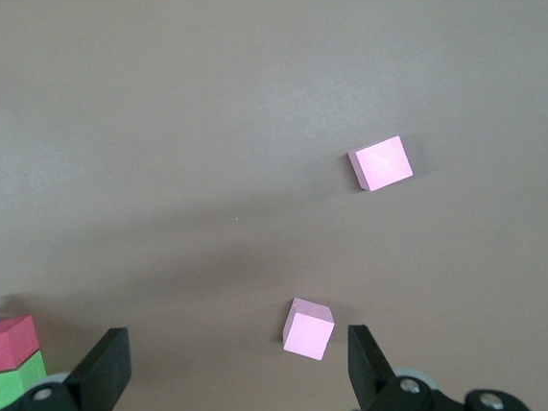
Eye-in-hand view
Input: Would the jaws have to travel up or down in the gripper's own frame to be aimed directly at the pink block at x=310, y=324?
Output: Down.
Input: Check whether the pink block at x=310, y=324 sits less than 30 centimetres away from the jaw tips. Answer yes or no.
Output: No.
